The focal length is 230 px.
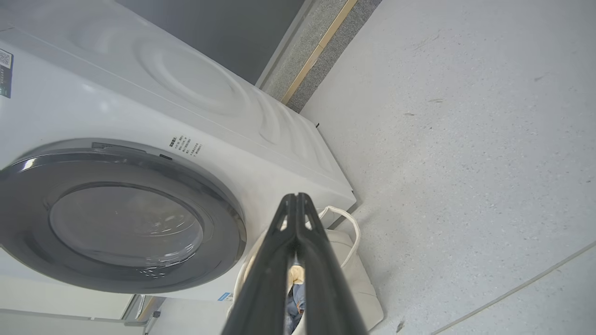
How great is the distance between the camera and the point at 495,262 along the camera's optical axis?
13.94 inches

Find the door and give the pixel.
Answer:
(28, 195)

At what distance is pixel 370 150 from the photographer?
26.57 inches

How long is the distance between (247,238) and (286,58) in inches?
34.62

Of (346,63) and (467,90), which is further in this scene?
(346,63)

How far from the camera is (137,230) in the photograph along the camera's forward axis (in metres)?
0.542

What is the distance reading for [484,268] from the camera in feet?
1.187

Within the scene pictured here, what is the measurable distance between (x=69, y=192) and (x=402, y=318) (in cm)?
67.0

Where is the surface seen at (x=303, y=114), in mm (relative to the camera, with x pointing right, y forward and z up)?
(35, 1069, 245)

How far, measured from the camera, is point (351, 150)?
738 mm

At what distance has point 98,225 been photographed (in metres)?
0.502

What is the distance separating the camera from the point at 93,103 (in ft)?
1.078

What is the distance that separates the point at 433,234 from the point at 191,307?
4.846 feet

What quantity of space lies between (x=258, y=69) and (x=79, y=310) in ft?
7.257

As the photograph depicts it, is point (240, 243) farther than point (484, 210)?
Yes

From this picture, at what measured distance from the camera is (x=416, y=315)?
1.363 feet

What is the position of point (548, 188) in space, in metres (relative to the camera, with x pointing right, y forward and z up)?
(0.390, 0.334, -0.033)

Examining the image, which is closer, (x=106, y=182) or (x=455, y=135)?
(x=106, y=182)
